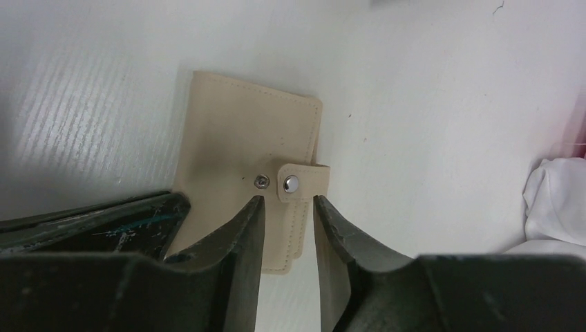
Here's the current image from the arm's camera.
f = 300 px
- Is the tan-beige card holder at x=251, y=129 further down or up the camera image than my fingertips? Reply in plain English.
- The tan-beige card holder at x=251, y=129 is further up in the camera image.
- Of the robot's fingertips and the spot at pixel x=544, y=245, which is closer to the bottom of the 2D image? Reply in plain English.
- The spot at pixel x=544, y=245 is closer to the bottom edge than the robot's fingertips.
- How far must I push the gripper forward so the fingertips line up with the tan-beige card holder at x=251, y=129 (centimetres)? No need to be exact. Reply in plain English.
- It's 4 centimetres.
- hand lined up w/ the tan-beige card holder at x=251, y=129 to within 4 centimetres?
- Yes
